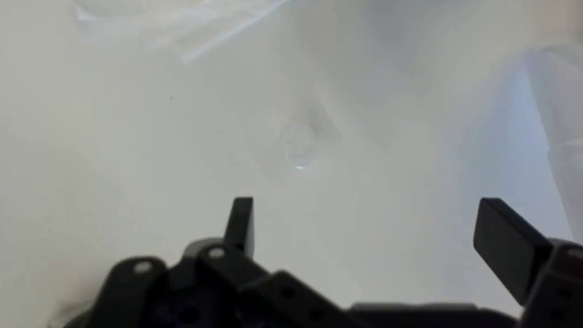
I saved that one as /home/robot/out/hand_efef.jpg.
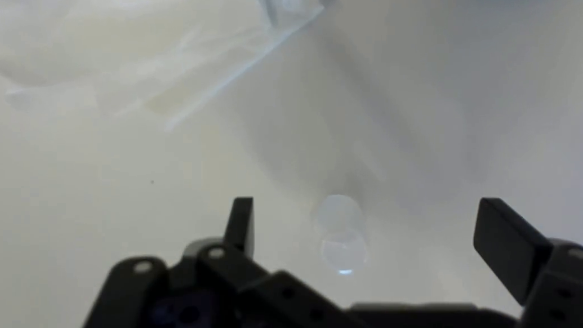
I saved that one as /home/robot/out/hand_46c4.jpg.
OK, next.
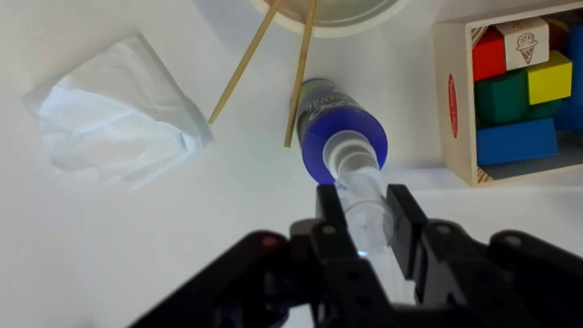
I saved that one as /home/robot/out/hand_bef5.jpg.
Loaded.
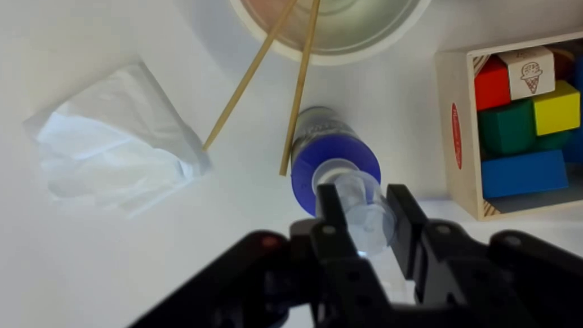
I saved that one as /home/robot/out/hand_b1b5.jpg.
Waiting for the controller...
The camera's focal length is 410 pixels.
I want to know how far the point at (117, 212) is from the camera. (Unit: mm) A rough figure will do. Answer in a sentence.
From the look of it, the point at (117, 212) is 379 millimetres from the camera.

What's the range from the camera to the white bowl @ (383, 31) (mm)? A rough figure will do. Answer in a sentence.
Looking through the camera, the white bowl @ (383, 31) is about 302 millimetres away.

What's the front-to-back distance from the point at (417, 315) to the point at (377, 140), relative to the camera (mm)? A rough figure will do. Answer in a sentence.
The distance from the camera to the point at (377, 140) minus the distance to the point at (417, 315) comes out to 277 millimetres.

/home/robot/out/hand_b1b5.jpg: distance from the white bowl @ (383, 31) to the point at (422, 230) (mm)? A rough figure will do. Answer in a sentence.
The Euclidean distance from the white bowl @ (383, 31) to the point at (422, 230) measures 210 millimetres.

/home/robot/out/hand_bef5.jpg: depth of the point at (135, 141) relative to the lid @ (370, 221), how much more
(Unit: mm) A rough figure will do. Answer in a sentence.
Compared with the lid @ (370, 221), the point at (135, 141) is farther from the lens by 210 millimetres.

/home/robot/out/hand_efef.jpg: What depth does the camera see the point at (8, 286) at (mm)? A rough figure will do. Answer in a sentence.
From where the picture was taken, the point at (8, 286) is about 305 millimetres away.

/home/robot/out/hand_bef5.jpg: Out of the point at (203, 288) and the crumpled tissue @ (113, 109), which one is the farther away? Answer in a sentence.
Depth comparison of the point at (203, 288) and the crumpled tissue @ (113, 109): the farther is the crumpled tissue @ (113, 109).

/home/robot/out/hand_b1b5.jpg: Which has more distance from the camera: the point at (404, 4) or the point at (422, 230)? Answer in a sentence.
Checking the point at (422, 230) against the point at (404, 4), the farther from the camera turns out to be the point at (404, 4).

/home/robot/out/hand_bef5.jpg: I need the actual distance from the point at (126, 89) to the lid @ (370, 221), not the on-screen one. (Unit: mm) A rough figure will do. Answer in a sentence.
Between the point at (126, 89) and the lid @ (370, 221), the distance is 257 millimetres.

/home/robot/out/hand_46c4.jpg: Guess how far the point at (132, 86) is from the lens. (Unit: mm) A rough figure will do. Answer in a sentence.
The distance between the lens and the point at (132, 86) is 180 millimetres.

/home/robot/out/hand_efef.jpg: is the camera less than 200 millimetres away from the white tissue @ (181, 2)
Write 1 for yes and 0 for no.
0

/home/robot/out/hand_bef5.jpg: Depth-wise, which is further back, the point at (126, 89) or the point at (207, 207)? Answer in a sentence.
In terms of distance to the camera, between the point at (126, 89) and the point at (207, 207) the larger belongs to the point at (207, 207).

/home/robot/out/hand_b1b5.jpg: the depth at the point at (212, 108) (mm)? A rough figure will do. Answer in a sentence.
The point at (212, 108) is at a depth of 358 millimetres.

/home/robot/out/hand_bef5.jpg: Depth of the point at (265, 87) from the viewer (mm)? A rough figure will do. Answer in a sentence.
The estimated depth of the point at (265, 87) from the camera is 365 millimetres.

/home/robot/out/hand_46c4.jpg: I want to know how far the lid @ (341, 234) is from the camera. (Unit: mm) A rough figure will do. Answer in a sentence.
The lid @ (341, 234) is at a depth of 199 millimetres.

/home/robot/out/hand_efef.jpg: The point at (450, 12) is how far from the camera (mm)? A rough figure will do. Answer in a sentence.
The scene depth at the point at (450, 12) is 266 millimetres.

